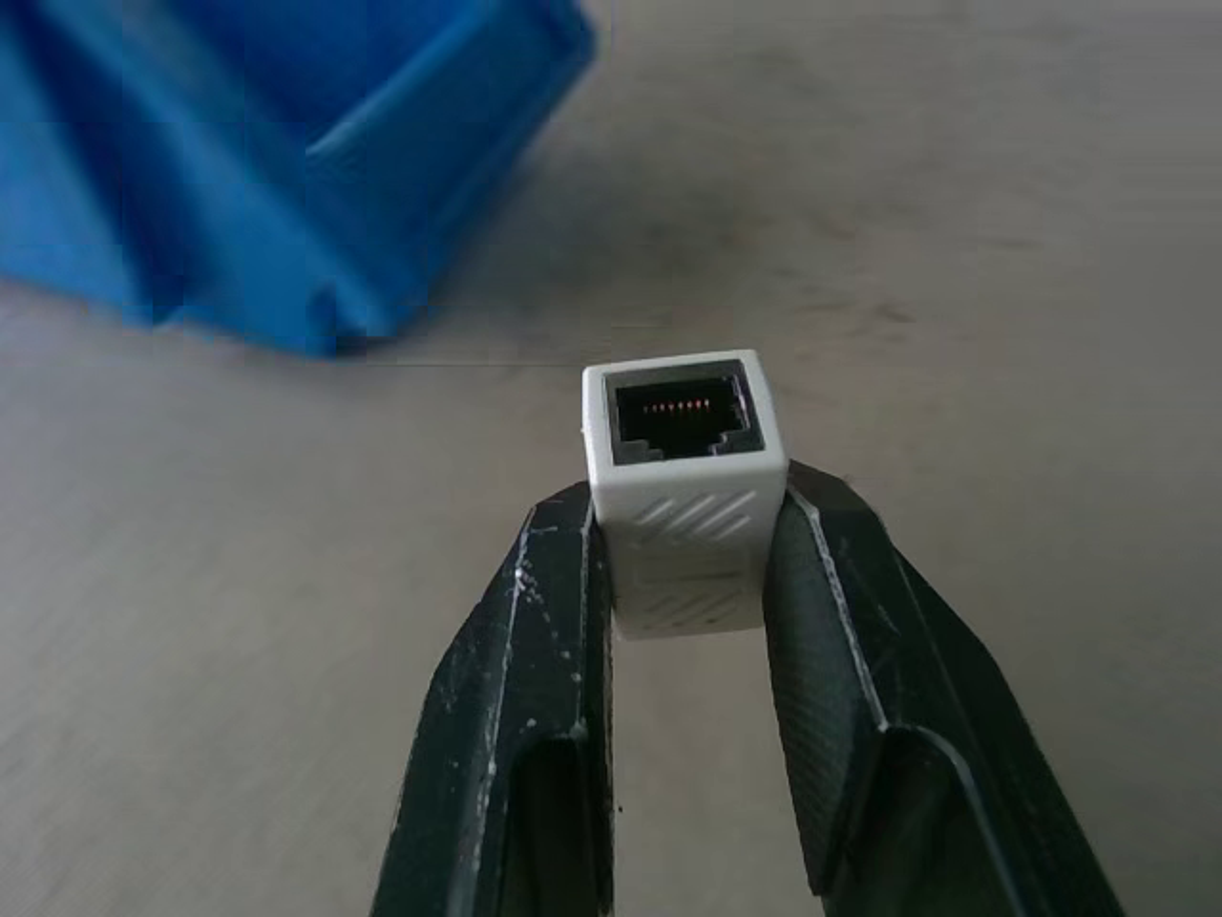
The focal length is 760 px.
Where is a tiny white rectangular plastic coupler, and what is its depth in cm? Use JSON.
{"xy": [684, 488], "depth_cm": 7.9}
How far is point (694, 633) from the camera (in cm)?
9.2
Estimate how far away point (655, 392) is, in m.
0.087
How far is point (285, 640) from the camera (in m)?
0.113
